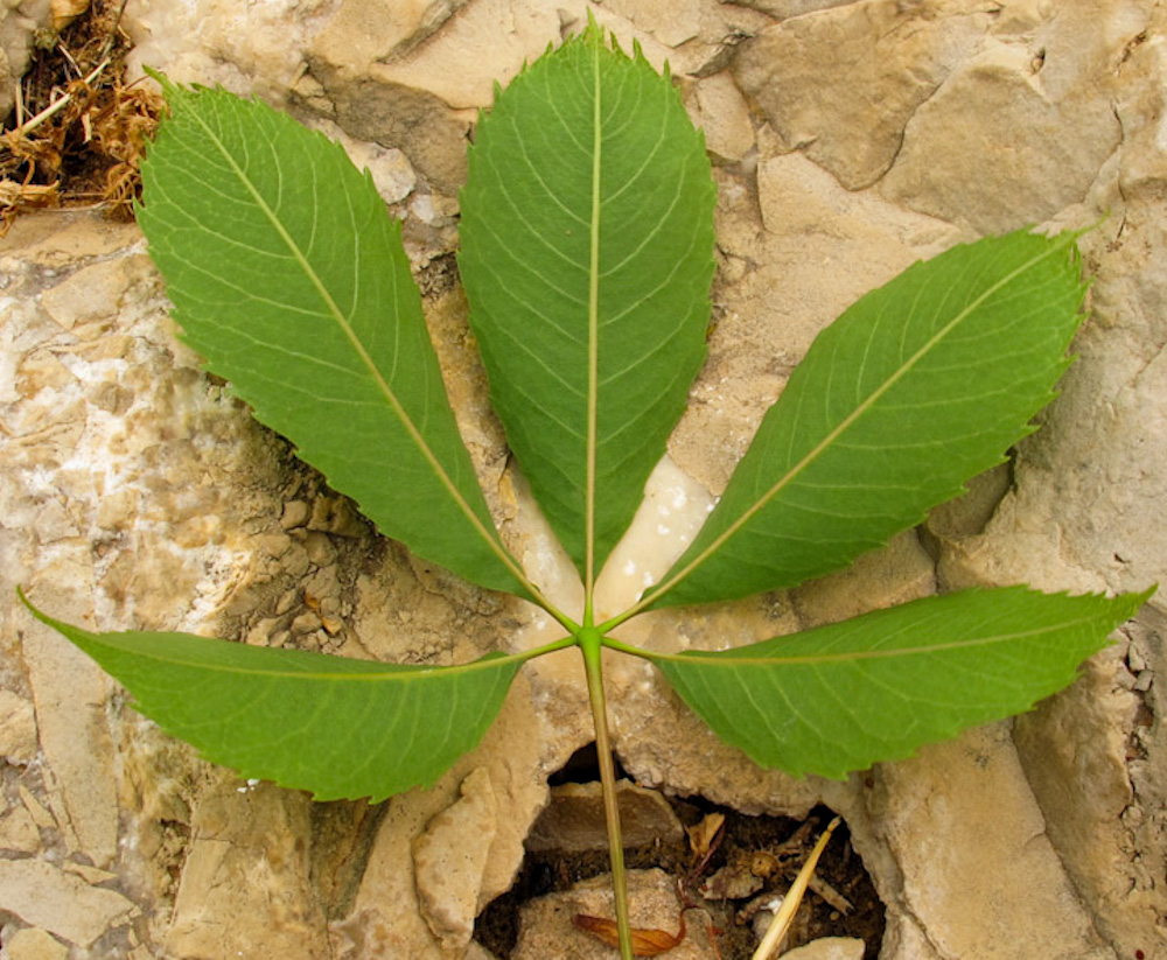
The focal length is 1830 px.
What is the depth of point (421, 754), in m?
0.32
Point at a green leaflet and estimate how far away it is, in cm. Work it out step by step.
Location: (589, 279)
Endpoints: (589, 32), (589, 582)
Size in the image = 582 − 32 = 550 px
True size ≈ 10.2 cm
Depth = focal length × true size / size in the image = 1830 × 10.2 / 550 = 33.9 cm
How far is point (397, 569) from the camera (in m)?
0.35
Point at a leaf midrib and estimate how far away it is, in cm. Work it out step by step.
Location: (593, 348)
Endpoints: (588, 623), (593, 40)
Size in the image = √((593 − 588)² + (623 − 40)²) = 583 px
True size ≈ 10.8 cm
Depth = focal length × true size / size in the image = 1830 × 10.8 / 583 = 33.9 cm
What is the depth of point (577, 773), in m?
0.35
